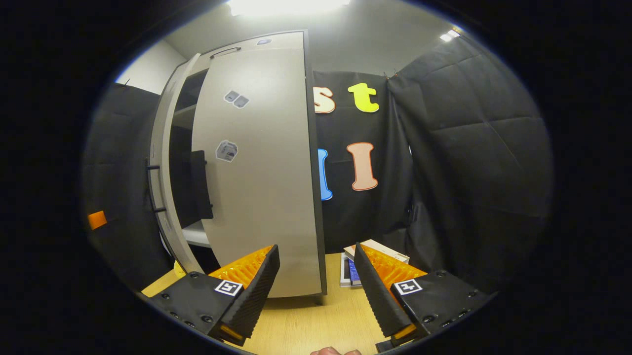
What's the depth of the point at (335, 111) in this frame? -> The depth is 82.4 cm.
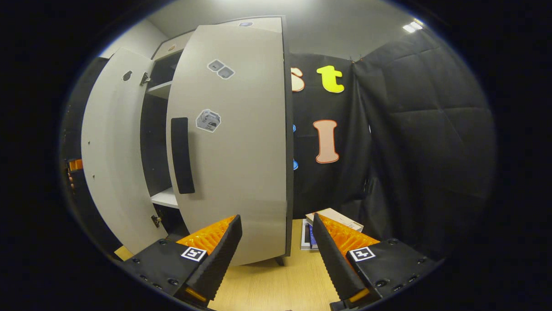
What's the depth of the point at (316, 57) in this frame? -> The depth is 85.6 cm.
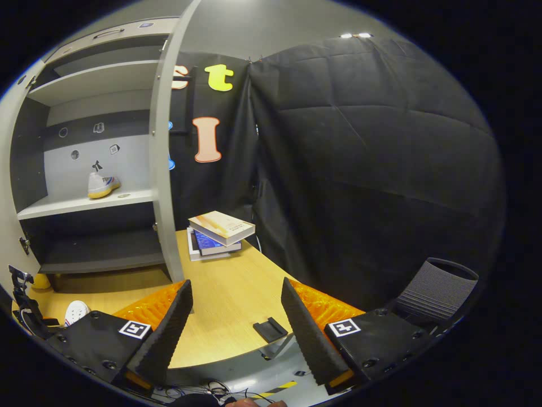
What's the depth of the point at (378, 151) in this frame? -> The depth is 57.9 cm.
